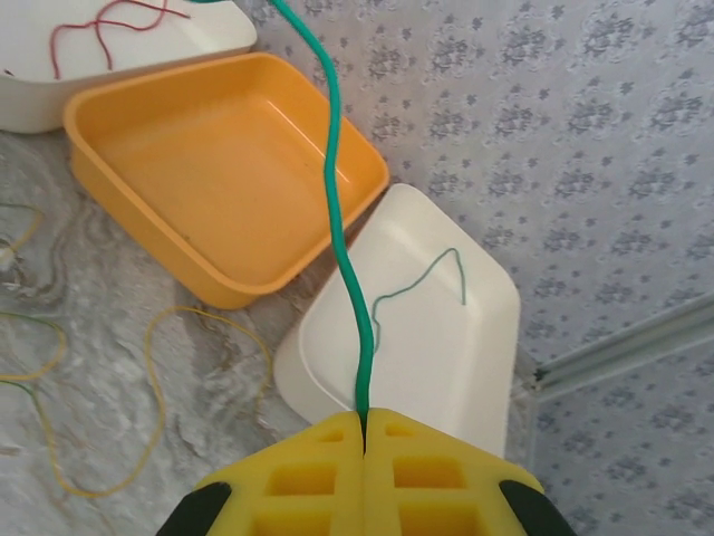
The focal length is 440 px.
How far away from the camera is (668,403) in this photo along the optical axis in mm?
556

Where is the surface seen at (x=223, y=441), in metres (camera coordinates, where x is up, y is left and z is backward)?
(-0.148, 0.115, -0.371)

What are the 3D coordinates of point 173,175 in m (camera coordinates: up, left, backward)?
(0.102, 0.203, -0.476)

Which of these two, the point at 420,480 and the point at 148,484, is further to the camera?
the point at 148,484

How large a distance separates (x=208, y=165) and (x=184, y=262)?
0.601ft

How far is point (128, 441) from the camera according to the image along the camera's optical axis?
330 millimetres

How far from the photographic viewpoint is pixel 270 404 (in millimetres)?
412

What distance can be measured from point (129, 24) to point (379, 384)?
55.7cm

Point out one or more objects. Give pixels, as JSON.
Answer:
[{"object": "green cable", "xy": [337, 223]}]

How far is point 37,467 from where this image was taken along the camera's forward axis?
0.957 ft

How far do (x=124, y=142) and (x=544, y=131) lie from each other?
49.2 centimetres

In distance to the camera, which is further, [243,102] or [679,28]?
[243,102]

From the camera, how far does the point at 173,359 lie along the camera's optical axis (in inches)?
15.01

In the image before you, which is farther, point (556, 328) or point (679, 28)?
point (556, 328)

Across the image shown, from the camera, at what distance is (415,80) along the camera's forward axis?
0.572 meters

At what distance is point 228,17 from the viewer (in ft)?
1.959

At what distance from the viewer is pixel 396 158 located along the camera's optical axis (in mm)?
643

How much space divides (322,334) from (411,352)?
0.131 meters
